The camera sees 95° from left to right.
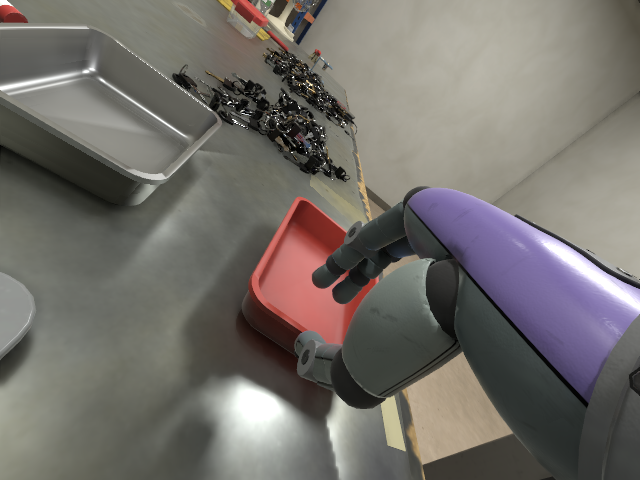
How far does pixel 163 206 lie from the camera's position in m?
0.223

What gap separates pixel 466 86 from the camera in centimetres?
286.5

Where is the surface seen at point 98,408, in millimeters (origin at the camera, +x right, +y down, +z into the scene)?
(-94, 71, 124)

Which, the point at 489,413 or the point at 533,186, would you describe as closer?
the point at 489,413

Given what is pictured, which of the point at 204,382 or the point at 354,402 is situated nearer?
the point at 354,402

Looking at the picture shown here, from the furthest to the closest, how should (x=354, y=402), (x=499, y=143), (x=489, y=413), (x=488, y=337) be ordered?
(x=499, y=143) > (x=489, y=413) > (x=354, y=402) > (x=488, y=337)

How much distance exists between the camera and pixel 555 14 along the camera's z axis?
2.532 meters

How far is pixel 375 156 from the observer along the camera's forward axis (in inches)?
129.47

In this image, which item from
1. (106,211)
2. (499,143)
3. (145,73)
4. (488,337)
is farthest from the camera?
(499,143)

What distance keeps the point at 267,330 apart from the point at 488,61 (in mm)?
3472

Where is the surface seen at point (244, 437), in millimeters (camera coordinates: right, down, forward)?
(-40, 104, 155)

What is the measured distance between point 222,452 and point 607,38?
405.2 cm

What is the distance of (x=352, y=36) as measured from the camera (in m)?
2.681

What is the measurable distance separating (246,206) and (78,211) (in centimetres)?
14.0

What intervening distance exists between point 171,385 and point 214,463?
0.042 metres

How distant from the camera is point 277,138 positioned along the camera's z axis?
0.453m

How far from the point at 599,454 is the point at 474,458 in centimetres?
66.8

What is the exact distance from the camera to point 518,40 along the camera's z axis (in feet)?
8.676

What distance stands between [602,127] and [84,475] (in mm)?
4221

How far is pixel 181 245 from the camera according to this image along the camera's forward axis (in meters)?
0.210

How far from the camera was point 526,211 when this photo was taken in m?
3.091

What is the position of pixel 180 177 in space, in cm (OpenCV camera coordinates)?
(-12.3, -5.5, 25.8)
